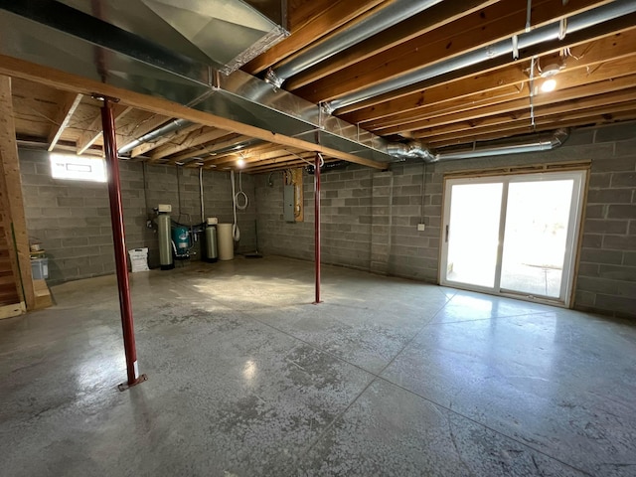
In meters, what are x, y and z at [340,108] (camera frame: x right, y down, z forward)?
(0.22, -1.30, 2.52)

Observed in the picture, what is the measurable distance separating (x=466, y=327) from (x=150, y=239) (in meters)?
5.93

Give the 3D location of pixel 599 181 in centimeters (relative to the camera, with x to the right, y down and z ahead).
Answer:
(330, -67, 294)

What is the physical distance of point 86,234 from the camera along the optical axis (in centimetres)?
454

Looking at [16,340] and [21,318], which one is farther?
[21,318]

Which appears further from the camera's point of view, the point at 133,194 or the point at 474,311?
the point at 133,194

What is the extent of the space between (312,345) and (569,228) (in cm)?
353

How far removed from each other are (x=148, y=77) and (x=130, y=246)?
15.7 feet

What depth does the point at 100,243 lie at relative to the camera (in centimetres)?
470

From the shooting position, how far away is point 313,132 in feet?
8.94

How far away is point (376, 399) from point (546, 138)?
355cm

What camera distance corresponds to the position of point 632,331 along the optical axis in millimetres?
2602

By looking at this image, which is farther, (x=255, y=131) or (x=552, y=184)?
(x=552, y=184)

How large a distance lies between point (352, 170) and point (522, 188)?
9.59 feet

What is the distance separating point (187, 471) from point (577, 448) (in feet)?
6.51

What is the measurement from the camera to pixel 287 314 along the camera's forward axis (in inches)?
118

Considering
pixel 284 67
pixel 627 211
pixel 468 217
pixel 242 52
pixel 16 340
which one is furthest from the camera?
pixel 468 217

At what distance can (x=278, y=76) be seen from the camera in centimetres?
183

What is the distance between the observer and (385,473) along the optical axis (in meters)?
1.18

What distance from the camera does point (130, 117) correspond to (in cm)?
308

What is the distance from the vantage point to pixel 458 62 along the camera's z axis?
1656 millimetres

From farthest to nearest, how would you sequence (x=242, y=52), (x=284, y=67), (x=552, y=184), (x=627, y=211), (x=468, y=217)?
1. (x=468, y=217)
2. (x=552, y=184)
3. (x=627, y=211)
4. (x=284, y=67)
5. (x=242, y=52)

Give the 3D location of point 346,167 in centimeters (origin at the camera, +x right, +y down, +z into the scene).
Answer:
(58, -146, 517)
